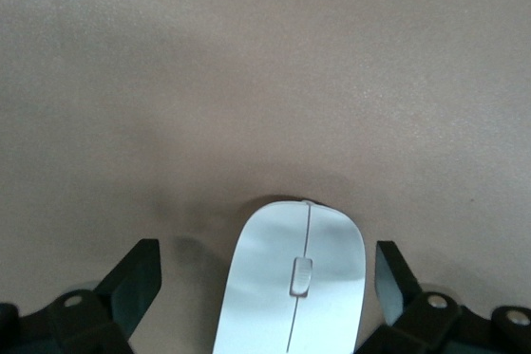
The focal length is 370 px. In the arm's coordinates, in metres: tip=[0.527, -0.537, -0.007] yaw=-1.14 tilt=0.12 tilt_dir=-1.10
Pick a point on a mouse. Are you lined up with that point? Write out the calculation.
Mouse: pixel (293, 294)
Going straight down, the gripper lands at: (268, 269)
Error right in the picture: about 0.008 m
Error up in the picture: about 0.005 m (as if seen from straight overhead; perspective puts the point's pixel below the landing spot)
Picture right, in the arm's axes = (cos(yaw), sin(yaw)) = (cos(-1.14), sin(-1.14)) = (0.418, -0.909)
Picture up, in the arm's axes = (-sin(yaw), cos(yaw)) = (0.909, 0.418)
Move = error right * picture right + error up * picture up = 0.008 * (0.418, -0.909) + 0.005 * (0.909, 0.418) = (0.008, -0.005) m
Target = tip + move = (0.527, -0.537) + (0.008, -0.005) = (0.535, -0.542) m
Length of the move = sqrt(0.008^2 + (-0.005)^2) = 0.009 m
Lined up (within 0.02 m)? 0.009 < 0.02, so yes
